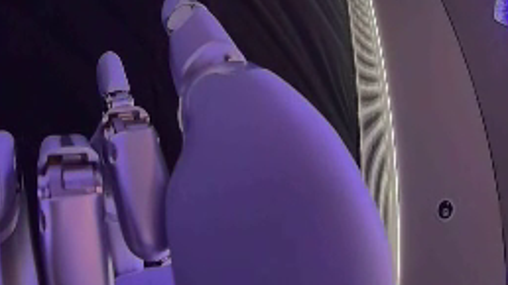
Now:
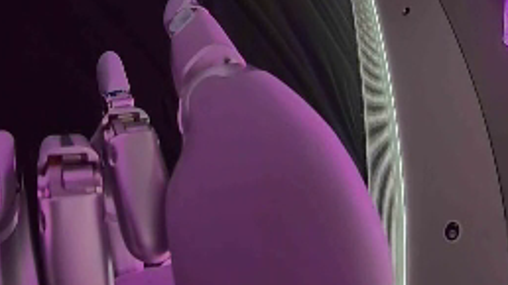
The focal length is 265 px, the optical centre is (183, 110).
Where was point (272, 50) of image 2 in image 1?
[264, 30]
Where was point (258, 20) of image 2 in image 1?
[250, 0]
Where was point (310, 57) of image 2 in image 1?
[302, 38]
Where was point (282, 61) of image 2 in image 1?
[274, 41]
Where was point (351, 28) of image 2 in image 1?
[344, 9]
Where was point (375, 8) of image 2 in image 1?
out of view
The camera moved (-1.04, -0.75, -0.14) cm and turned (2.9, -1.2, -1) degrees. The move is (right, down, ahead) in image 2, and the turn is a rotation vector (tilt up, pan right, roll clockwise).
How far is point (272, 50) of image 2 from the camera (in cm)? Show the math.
Same point in image 1: (264, 30)
Lens distortion: too large to triangulate
Depth ≈ 114.9 cm
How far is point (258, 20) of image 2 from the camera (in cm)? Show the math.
Same point in image 1: (250, 0)
Lens distortion: too large to triangulate
Depth ≈ 114.2 cm
